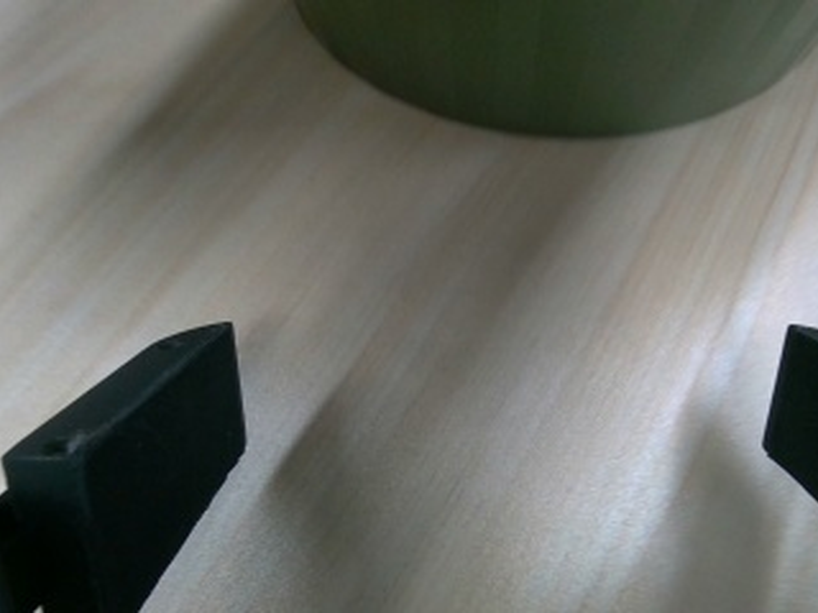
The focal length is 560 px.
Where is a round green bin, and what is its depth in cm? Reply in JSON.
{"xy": [566, 65], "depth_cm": 10.9}
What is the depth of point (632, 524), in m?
0.100
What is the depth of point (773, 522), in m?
0.099
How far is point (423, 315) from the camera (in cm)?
11.7
